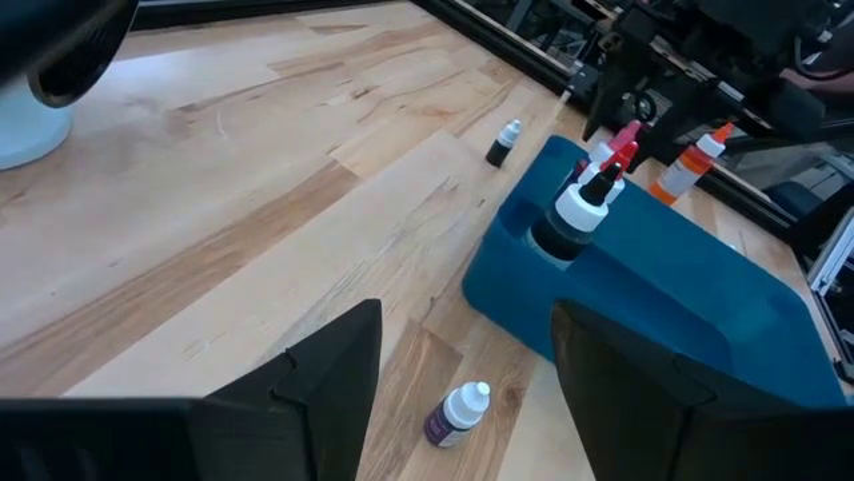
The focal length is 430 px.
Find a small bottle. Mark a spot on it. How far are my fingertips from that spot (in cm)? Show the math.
Where the fingertips would meet: pixel (470, 320), depth ≈ 11.0 cm
Small bottle: pixel (455, 416), depth ≈ 19.9 cm
Ahead = object depth - fingertip depth = 19.9 - 11.0 = 8.9 cm
Right of the fingertips ≈ 0.2 cm
Down from the fingertips ≈ 6.0 cm
Straight-line distance = sqrt(ahead^2 + right^2 + down^2) = sqrt(8.9^2 + 0.2^2 + 6.0^2) = 10.7 cm
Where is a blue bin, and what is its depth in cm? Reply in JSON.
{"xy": [659, 275], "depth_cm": 40.4}
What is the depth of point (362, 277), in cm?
27.2
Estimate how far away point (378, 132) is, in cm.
39.5
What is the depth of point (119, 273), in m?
0.209
